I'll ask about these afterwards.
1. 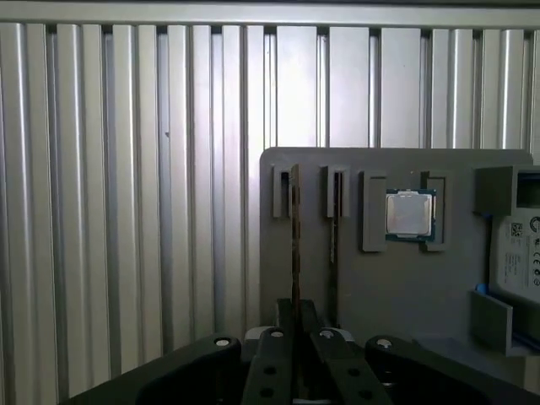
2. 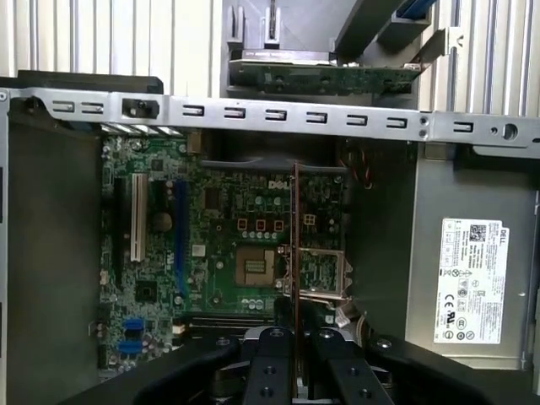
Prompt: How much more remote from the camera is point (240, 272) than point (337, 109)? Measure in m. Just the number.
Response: 0.163

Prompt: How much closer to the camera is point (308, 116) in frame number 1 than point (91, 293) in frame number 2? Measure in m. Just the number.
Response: 0.082

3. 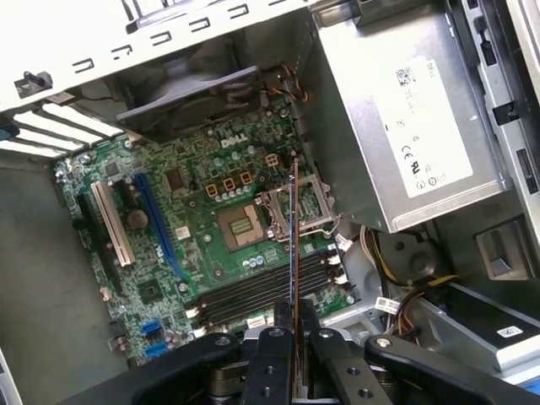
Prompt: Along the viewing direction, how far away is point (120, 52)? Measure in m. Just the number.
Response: 0.177

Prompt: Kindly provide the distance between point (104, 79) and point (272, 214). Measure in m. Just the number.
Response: 0.194

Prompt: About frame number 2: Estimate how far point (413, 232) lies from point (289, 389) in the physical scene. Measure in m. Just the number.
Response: 0.147

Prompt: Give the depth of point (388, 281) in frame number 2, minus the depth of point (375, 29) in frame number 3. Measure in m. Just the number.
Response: 0.038

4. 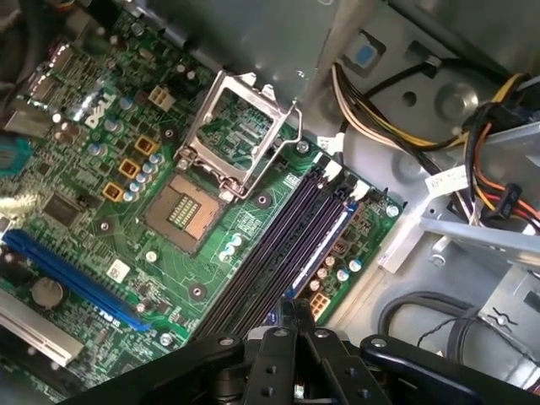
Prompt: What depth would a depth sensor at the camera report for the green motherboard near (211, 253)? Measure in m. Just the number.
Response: 0.220

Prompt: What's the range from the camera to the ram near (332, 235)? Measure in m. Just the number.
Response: 0.207

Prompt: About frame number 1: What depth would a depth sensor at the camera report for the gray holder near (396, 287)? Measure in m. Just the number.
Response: 0.247

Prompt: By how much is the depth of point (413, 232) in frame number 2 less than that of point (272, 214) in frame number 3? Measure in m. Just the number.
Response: 0.132

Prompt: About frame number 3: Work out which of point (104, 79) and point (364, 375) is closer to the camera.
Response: point (364, 375)

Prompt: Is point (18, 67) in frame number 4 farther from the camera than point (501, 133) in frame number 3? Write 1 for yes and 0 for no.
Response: 0

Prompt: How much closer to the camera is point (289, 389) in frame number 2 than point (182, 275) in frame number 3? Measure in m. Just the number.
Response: 0.257

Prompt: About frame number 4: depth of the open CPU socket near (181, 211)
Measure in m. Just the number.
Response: 0.218

